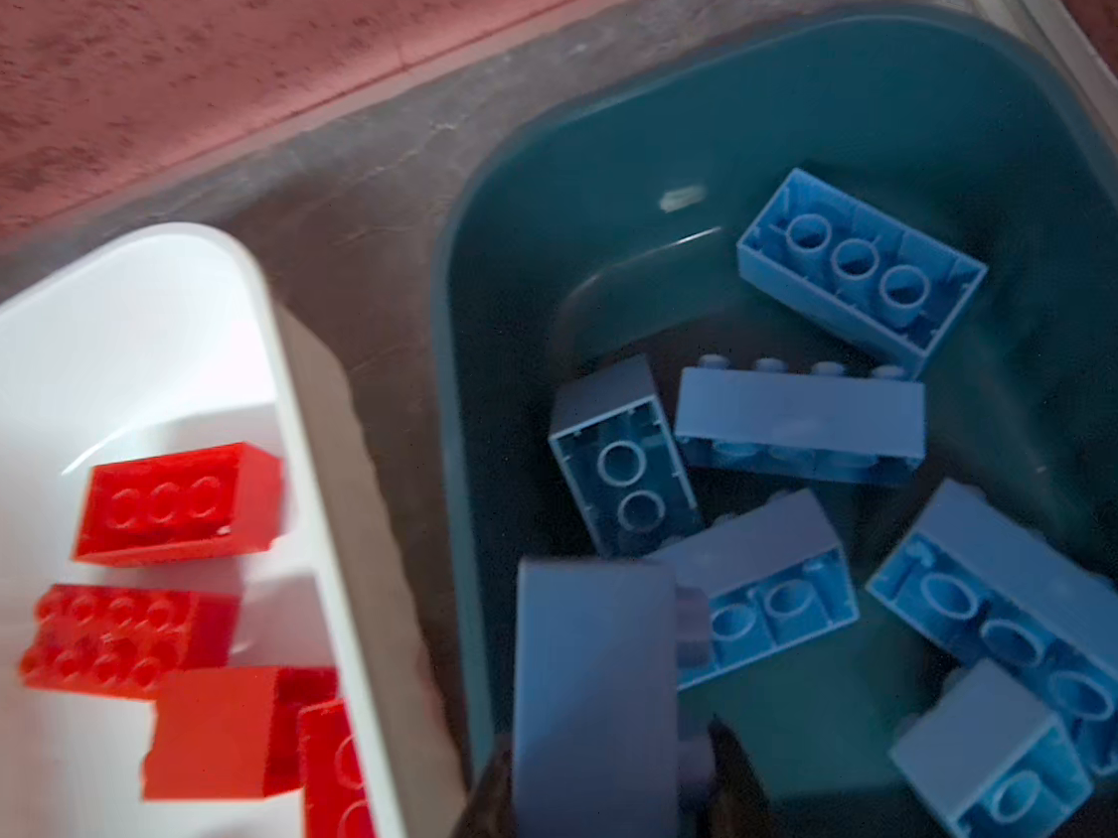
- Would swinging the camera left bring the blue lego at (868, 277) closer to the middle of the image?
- No
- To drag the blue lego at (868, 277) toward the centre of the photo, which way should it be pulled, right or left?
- Left
